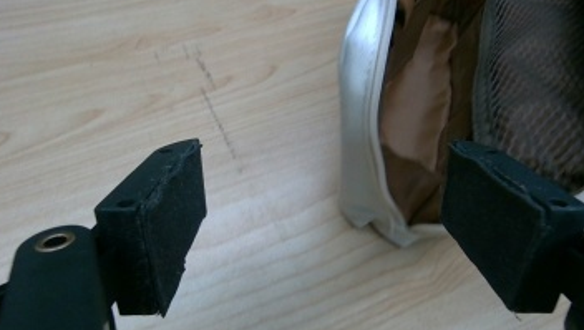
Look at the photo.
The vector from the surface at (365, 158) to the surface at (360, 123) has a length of 0.015 m.
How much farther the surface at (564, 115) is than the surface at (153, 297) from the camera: 0.084 m.
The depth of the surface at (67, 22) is 0.277 m.
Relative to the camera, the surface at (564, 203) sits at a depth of 0.070 m.
